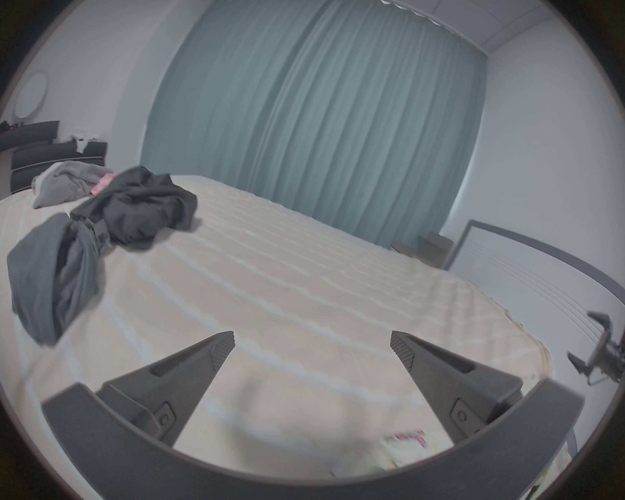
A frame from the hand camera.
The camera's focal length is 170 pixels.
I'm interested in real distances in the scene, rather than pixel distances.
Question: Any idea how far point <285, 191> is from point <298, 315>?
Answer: About 1261 millimetres.

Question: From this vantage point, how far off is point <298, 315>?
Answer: About 252 millimetres.

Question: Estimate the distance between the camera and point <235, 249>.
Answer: About 365 millimetres.

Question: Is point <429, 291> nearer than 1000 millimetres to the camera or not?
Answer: Yep.

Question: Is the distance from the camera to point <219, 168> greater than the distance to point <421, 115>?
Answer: Yep.

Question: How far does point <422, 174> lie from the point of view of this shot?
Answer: About 1177 millimetres.

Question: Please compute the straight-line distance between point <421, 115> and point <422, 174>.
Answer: About 506 millimetres.

